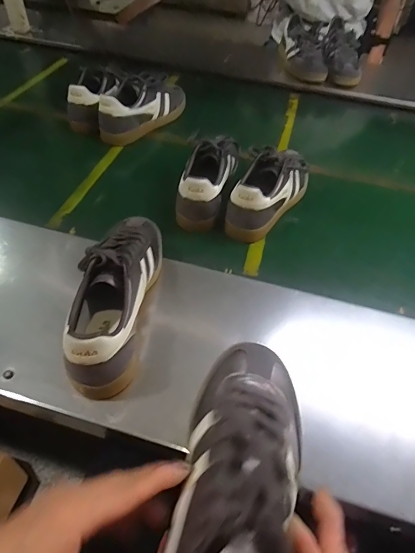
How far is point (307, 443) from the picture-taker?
0.43m

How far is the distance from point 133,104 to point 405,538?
117.8 cm

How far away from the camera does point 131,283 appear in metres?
0.45

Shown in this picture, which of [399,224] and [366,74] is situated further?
[366,74]

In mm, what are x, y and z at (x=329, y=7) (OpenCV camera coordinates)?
(416, -920, 1298)

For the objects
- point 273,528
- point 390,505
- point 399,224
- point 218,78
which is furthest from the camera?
point 218,78

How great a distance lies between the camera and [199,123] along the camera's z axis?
1.18 m

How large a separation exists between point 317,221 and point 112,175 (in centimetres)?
43.3

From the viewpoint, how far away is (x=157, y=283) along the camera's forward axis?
577mm

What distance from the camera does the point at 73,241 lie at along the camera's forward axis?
656mm

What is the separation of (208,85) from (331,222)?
635 millimetres

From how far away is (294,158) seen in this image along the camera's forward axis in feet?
2.37

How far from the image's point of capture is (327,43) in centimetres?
111.9

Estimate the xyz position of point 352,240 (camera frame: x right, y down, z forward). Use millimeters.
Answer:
(280, -70, 734)

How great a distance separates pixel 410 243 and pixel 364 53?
1.10 metres

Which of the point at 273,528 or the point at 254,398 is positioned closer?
the point at 273,528

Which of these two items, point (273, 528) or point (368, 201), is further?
point (368, 201)

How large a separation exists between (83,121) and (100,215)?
315mm

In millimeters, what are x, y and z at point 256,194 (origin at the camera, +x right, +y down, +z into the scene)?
(79, -131, 609)

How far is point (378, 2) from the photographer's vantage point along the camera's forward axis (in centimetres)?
138.8

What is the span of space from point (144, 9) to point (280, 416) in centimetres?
188.4

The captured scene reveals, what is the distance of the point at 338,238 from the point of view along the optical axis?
742 mm

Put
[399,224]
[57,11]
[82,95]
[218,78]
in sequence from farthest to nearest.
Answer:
1. [57,11]
2. [218,78]
3. [82,95]
4. [399,224]
